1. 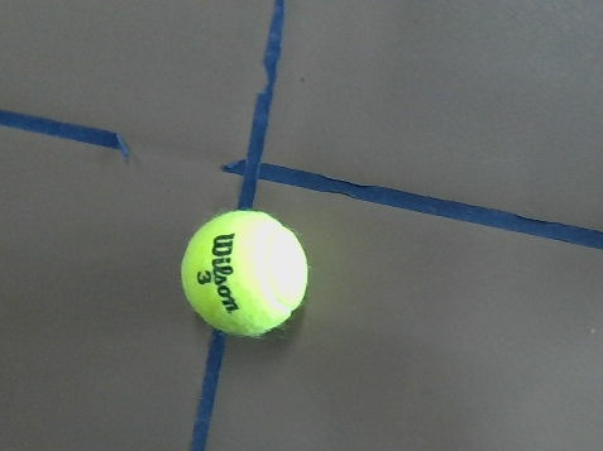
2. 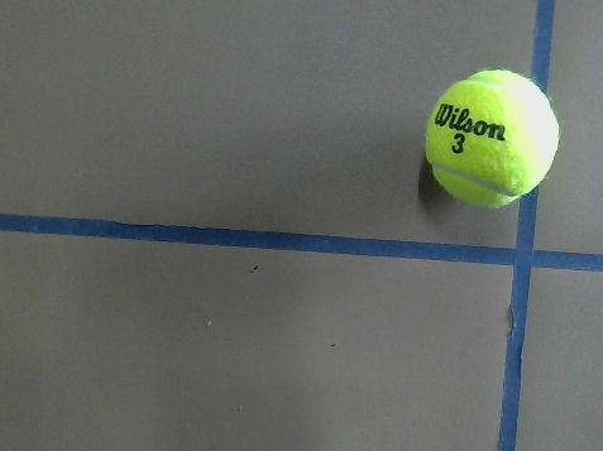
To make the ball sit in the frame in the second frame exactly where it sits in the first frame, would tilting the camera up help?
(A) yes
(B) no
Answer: A
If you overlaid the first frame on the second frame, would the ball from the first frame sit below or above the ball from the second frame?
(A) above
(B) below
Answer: B
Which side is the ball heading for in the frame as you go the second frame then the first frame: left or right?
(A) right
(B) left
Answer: B
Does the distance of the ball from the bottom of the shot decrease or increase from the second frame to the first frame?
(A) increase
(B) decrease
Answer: B
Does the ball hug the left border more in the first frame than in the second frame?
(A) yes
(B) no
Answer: A
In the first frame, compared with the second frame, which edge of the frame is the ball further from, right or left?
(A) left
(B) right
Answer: B
